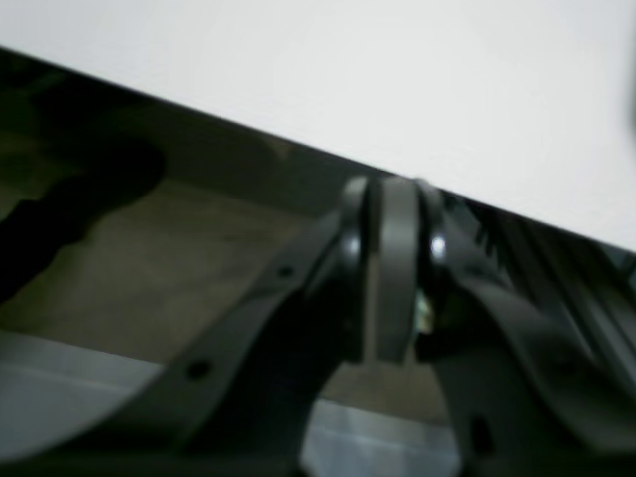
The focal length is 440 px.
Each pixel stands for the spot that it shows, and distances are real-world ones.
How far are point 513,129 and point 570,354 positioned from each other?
73 mm

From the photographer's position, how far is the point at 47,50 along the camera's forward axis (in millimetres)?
120

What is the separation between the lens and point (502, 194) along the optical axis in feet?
0.412

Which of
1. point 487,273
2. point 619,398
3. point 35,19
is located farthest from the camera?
point 35,19

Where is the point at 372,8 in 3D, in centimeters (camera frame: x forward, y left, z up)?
(10.4, -1.3, 5.5)

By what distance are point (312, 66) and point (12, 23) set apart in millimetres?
73

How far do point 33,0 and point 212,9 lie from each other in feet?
0.139

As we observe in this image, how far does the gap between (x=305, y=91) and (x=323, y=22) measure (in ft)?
0.058

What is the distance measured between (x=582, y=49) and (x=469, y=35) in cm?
2.9

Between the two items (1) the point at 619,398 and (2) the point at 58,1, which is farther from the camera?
(2) the point at 58,1

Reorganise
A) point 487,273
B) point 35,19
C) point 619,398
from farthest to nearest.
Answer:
point 35,19, point 487,273, point 619,398

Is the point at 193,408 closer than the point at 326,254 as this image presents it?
Yes

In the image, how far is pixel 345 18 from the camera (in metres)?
0.106

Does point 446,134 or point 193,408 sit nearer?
point 193,408

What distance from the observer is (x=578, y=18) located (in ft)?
0.322

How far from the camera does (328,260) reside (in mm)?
93

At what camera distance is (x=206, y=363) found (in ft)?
0.219

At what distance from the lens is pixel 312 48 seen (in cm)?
11.1

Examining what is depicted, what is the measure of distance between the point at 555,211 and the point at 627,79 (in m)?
0.041

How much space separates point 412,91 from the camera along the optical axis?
113 mm

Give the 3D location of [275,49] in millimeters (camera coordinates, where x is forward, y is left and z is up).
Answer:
(112, 10, 47)

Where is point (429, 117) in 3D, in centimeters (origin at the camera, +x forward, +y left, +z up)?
(11.6, -3.0, 3.3)

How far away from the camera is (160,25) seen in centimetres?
11.3
